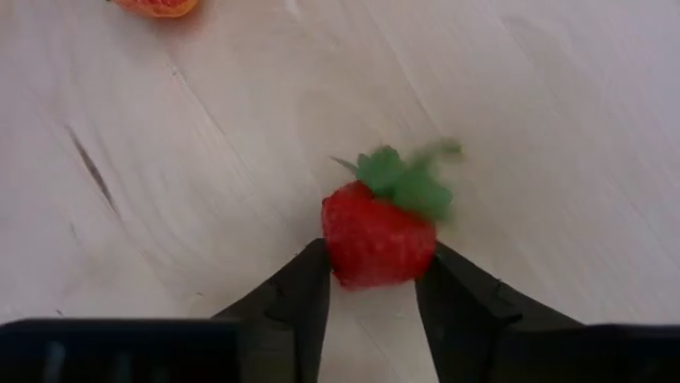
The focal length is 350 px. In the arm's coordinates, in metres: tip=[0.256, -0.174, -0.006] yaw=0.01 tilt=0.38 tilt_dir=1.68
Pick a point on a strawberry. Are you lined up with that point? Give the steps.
Strawberry: at (379, 231)
Where the gripper would land: (374, 255)
Error right in the picture ≈ 0.000 m
Error up in the picture ≈ 0.009 m
Picture right, in the arm's axes = (cos(yaw), sin(yaw)) = (cos(0.01), sin(0.01)) = (1.000, 0.010)
Picture up, in the arm's axes = (-sin(yaw), cos(yaw)) = (-0.010, 1.000)
Move = error right × picture right + error up × picture up = 0.000 × (1.000, 0.010) + 0.009 × (-0.010, 1.000) = (0.000, 0.009) m
Target = tip + move = (0.256, -0.174) + (0.000, 0.009) = (0.256, -0.165) m
Distance to move = √(0.000² + 0.009²) = 0.009 m
Lined up (within 0.02 m)? 0.009 < 0.02, so yes
